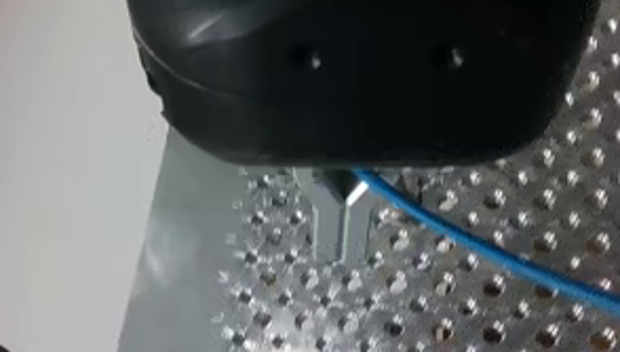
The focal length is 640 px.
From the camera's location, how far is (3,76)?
406mm

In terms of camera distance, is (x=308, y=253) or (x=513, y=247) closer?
(x=513, y=247)

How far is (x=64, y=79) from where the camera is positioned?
391 mm

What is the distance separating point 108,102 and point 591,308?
0.275 m

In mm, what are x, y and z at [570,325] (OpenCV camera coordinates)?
(103, 59, 253)

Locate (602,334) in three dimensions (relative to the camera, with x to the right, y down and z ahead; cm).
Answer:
(11.3, 6.1, 25.0)

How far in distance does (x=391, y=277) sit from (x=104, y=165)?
0.174 metres

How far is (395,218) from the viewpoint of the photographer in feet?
0.964

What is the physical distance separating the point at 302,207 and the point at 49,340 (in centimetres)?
14.4

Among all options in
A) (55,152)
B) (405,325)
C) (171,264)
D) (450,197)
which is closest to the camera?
(405,325)

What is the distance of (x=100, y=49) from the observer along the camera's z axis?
0.396 metres

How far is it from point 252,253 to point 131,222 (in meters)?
0.072

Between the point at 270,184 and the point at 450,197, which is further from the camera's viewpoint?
the point at 270,184

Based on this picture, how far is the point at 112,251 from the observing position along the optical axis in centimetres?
32.8

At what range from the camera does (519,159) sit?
0.291 m

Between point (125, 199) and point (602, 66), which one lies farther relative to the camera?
point (125, 199)

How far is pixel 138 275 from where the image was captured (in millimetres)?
317

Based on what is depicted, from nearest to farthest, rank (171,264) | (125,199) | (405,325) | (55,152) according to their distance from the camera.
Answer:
1. (405,325)
2. (171,264)
3. (125,199)
4. (55,152)

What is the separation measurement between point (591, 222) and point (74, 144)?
27.2 centimetres

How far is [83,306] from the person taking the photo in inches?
12.51

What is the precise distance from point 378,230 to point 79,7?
25.6 centimetres

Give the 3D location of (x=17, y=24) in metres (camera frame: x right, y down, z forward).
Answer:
(-0.192, -0.100, 0.425)

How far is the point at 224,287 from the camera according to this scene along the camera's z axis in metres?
0.301
